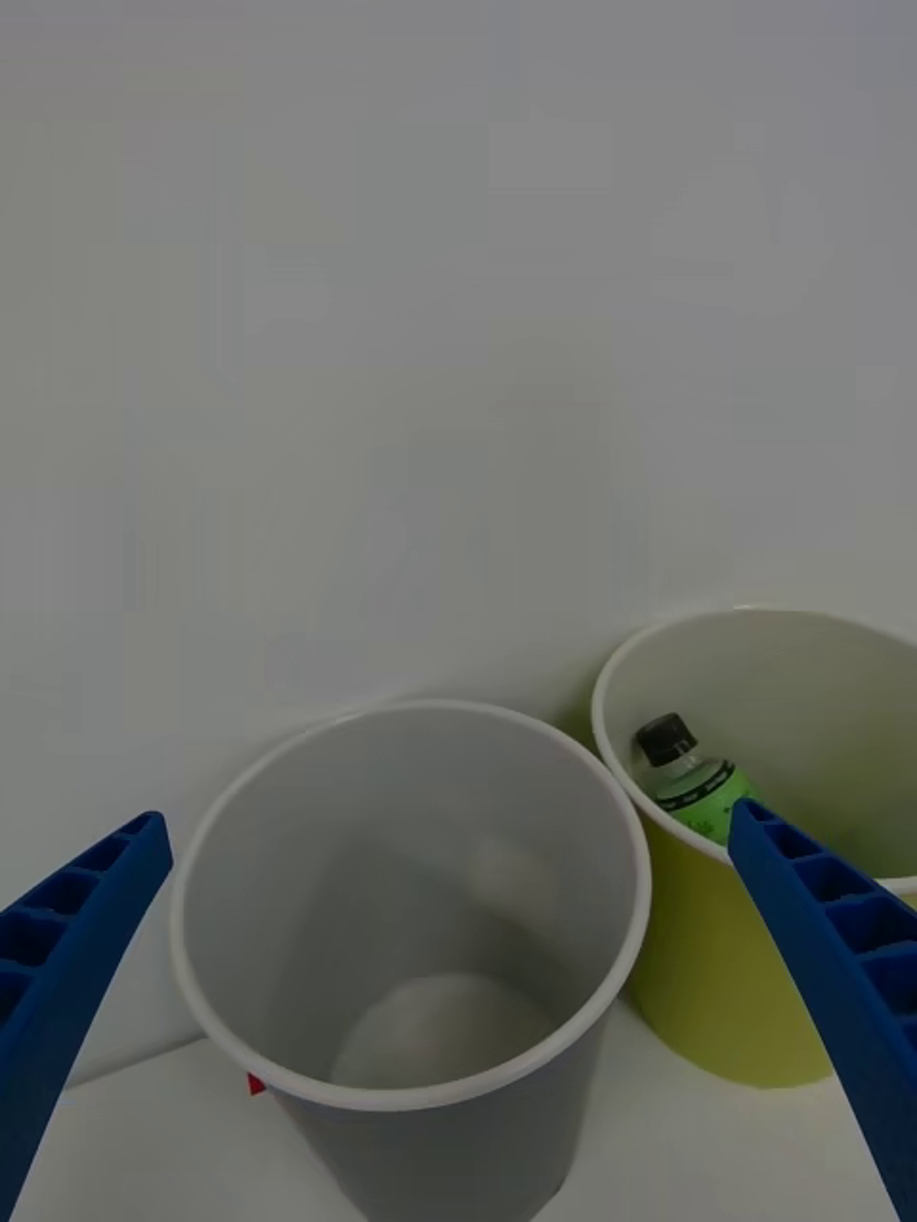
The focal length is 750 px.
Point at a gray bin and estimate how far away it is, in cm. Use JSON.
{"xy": [409, 934], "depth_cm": 49.5}
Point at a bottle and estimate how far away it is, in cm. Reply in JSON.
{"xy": [684, 781], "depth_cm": 46.3}
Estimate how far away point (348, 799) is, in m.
0.428
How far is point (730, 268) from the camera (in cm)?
37.1
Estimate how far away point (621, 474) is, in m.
0.402
